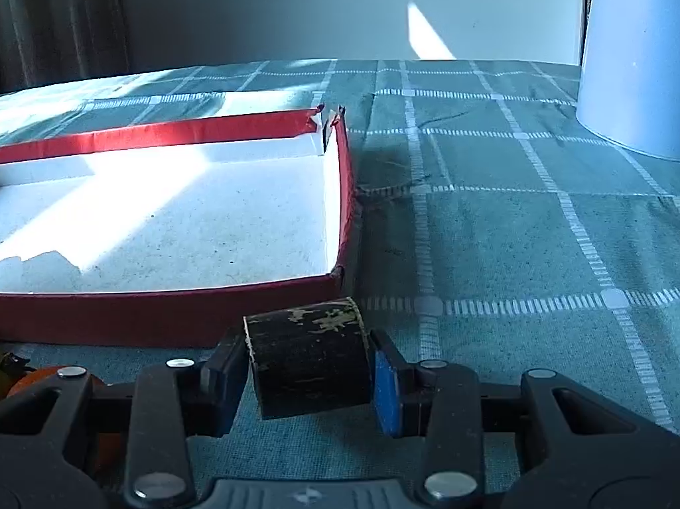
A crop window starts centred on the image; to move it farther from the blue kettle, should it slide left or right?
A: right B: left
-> B
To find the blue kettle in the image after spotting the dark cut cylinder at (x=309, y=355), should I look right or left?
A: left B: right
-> B
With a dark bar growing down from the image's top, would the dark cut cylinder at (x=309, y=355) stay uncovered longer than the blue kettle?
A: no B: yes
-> B
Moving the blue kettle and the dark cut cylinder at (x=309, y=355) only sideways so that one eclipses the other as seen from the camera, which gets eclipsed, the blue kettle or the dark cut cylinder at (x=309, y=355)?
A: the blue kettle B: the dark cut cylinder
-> A
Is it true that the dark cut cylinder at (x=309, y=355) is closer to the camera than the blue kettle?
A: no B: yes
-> B
